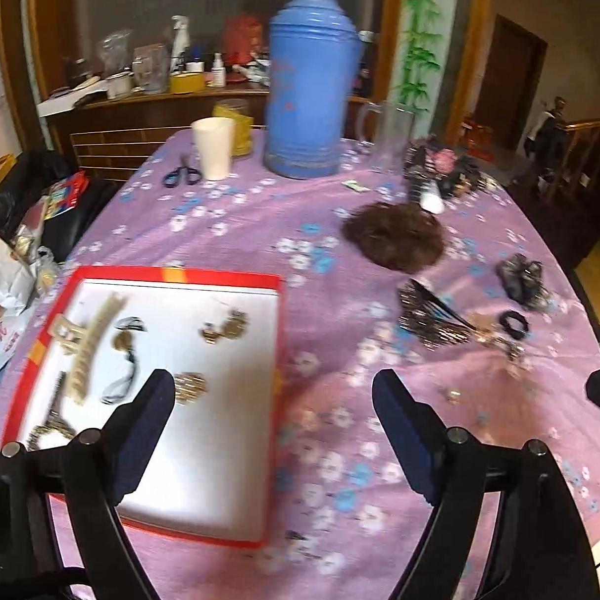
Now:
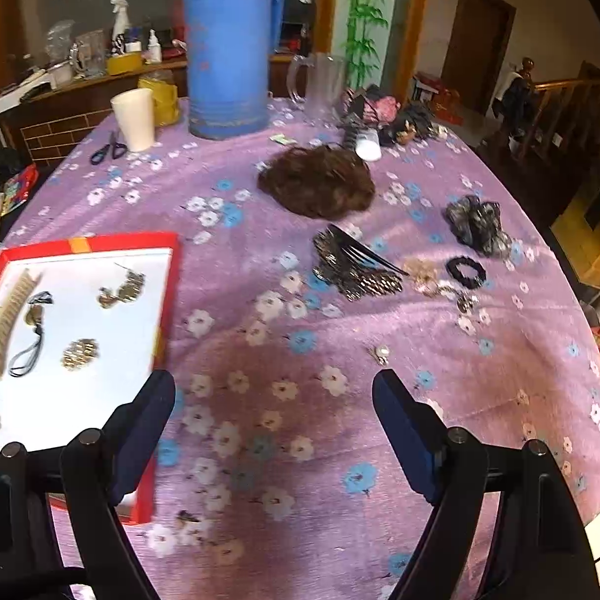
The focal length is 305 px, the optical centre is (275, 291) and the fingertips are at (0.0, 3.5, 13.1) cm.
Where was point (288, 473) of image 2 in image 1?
[382, 493]
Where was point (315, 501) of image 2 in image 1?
[402, 516]
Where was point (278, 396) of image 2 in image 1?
[374, 429]
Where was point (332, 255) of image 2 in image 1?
[419, 310]
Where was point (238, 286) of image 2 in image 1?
[336, 332]
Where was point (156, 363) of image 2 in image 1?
[273, 401]
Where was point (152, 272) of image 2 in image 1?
[256, 312]
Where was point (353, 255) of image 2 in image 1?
[432, 309]
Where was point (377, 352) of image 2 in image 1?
[448, 393]
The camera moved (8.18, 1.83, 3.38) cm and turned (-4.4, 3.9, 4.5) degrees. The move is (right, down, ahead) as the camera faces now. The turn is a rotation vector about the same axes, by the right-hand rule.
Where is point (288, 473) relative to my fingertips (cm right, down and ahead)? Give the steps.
Match in image 1: (382, 493)
Lens distortion: too large to triangulate
Depth ≈ 19.5 cm
Right of the camera ≈ 1.0 cm
Down from the camera ≈ 13.3 cm
Offset = (right, down, depth) - fingertips = (1.0, 13.3, 19.5) - (0.0, 3.5, 13.1) = (1.0, 9.8, 6.4) cm
Between the fingers? no
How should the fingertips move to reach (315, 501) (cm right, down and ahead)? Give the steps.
Match in image 1: (402, 516)
Lens distortion: too large to triangulate
Depth ≈ 18.2 cm
Right of the camera ≈ 2.9 cm
Down from the camera ≈ 15.2 cm
Offset = (right, down, depth) - fingertips = (2.9, 15.2, 18.2) - (0.0, 3.5, 13.1) = (2.9, 11.7, 5.1) cm
Between the fingers? no
